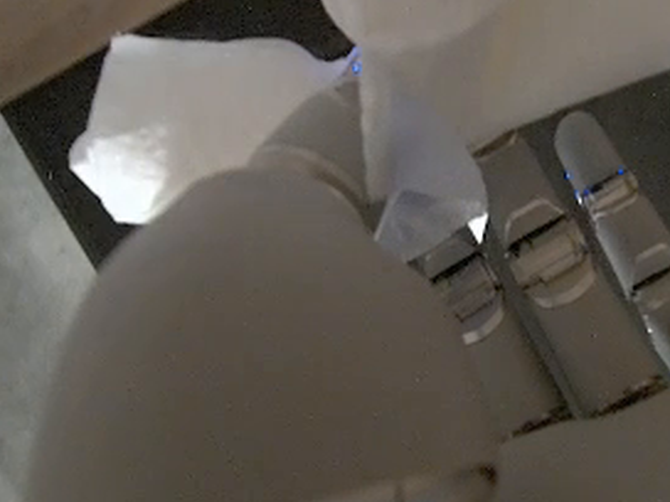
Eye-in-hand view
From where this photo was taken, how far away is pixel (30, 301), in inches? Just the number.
41.8
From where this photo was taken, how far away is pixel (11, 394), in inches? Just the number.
40.6
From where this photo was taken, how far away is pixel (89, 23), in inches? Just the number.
21.2
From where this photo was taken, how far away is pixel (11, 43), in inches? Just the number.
20.7
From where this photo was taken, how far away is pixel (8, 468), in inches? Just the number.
39.8
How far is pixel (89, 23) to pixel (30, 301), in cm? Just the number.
65.3
